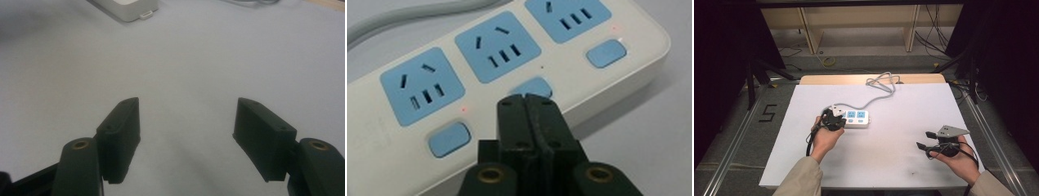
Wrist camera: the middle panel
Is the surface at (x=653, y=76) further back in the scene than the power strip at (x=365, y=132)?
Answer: Yes
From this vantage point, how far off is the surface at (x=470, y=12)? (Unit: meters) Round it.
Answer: Roughly 0.22 m
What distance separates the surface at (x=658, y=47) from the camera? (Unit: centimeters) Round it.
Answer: Roughly 16 cm
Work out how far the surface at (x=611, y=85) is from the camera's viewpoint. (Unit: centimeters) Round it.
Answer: Roughly 15 cm
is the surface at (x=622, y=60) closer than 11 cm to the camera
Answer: No
